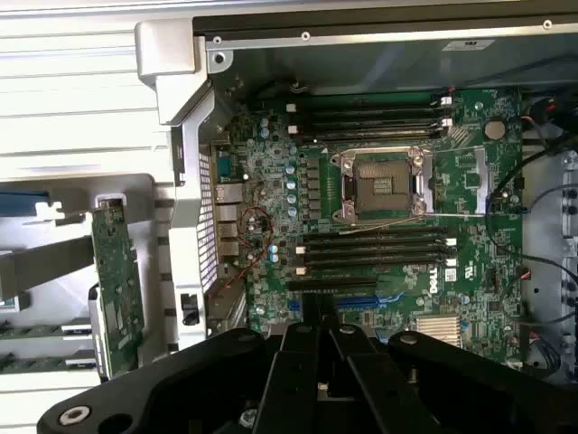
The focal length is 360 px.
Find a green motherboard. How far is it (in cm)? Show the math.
Pixel: (424, 289)
Opposite edges: (236, 229), (485, 227)
Size in the image = sqrt((485 - 236)^2 + (229 - 227)^2) = 249 px
Real size: about 25.3 cm
Distance from the camera = focal length * real size / size in the image = 360 * 25.3 / 249 = 36.6 cm
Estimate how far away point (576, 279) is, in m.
0.35
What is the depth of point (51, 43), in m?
0.37
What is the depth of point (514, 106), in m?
0.35
